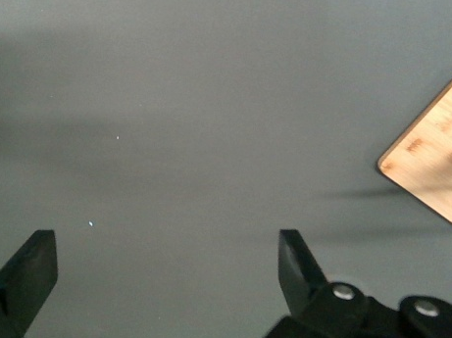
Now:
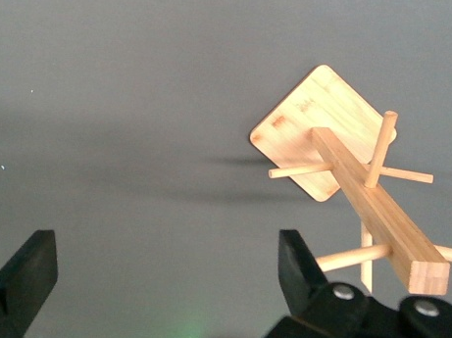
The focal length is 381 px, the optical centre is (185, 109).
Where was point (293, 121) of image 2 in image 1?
[432, 144]
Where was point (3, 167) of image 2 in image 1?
[91, 223]
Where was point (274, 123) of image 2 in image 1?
[408, 148]
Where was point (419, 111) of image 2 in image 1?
out of view
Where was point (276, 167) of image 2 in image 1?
[413, 197]
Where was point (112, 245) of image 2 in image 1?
[221, 299]
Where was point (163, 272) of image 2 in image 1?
hidden
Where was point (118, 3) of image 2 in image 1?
[211, 29]
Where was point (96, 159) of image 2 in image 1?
[197, 206]
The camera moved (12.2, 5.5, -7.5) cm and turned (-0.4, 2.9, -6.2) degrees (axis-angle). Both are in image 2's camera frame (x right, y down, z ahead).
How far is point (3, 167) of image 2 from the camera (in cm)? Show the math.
Match in image 1: (91, 223)
Lens distortion: small
Corrected for the turn = (91, 223) rotated by (0.4, -2.9, 6.2) degrees = (59, 210)
Shift in x = 59 - 3 = 56 px
Pixels from centre = 59 - 185 = -126 px
Depth = (focal length · move right - pixels from centre · move ahead) / shift = (381 · 12.2 - (-126) · (-7.5)) / 56 = (4648.2 - 945) / 56 = 3703.2 / 56 = 66.1 cm
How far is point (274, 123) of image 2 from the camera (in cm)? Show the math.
Match in image 1: (408, 148)
Lens distortion: small
Corrected for the turn = (408, 148) rotated by (0.4, -2.9, 6.2) degrees = (378, 166)
Shift in x = 378 - 274 = 104 px
Pixels from centre = 378 - 185 = 193 px
Depth = (focal length · move right - pixels from centre · move ahead) / shift = (381 · 12.2 - 193 · (-7.5)) / 104 = (4648.2 - (-1447.5)) / 104 = 6095.7 / 104 = 58.6 cm
